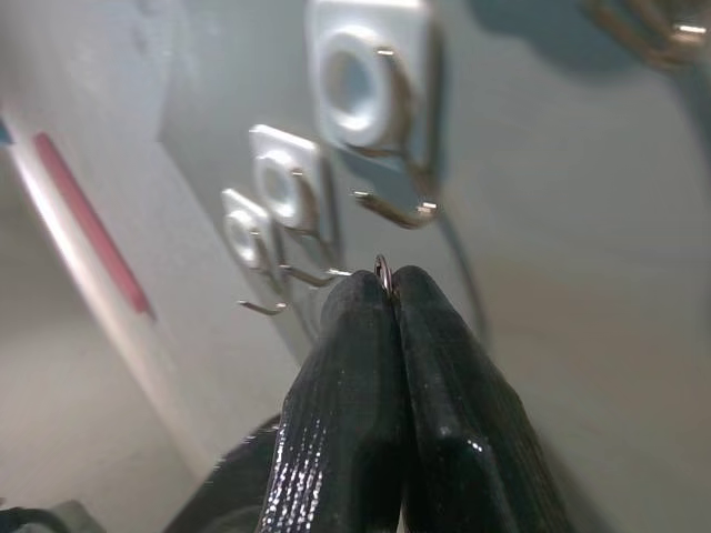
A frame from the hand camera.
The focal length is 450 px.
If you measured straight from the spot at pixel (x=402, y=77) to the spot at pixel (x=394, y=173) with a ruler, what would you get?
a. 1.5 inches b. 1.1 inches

b

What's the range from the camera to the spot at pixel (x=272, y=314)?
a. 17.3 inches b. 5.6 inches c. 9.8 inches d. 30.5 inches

c

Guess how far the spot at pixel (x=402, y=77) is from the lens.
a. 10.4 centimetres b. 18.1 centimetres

a

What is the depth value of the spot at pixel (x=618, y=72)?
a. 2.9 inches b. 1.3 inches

a

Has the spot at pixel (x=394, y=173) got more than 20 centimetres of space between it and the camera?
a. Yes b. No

b

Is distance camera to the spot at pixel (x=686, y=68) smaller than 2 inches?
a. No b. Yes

a

